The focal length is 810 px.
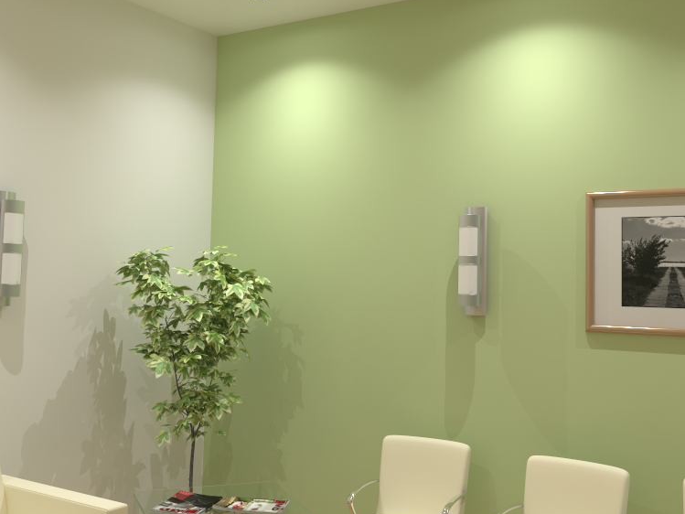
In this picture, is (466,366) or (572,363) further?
(466,366)

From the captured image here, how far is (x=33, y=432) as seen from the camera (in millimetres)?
4305

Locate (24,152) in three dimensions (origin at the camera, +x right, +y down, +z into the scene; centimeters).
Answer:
(-166, -55, 424)

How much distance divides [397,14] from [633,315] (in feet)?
7.12

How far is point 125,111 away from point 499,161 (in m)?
2.22

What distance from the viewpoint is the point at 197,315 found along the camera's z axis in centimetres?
449

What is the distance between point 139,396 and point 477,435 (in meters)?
2.03

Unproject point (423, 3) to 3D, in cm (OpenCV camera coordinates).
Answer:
(47, -146, 461)

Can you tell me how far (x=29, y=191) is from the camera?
14.0 ft

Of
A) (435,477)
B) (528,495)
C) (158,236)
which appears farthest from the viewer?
(158,236)

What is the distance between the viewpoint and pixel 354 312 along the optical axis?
479 cm

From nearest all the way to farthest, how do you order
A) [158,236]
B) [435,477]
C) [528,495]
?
[528,495] → [435,477] → [158,236]

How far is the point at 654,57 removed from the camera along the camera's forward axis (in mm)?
3901

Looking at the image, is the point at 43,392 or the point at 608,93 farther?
the point at 43,392

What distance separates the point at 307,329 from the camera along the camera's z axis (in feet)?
16.3

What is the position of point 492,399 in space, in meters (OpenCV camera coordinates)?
(0.79, 0.75, 4.29)

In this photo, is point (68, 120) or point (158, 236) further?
point (158, 236)

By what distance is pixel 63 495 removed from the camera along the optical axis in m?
3.59

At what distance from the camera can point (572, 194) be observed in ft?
13.4

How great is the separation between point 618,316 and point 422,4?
207cm

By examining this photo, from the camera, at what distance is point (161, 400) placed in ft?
16.6

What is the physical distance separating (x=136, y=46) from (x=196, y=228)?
1.21 meters

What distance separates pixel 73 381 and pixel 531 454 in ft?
8.19
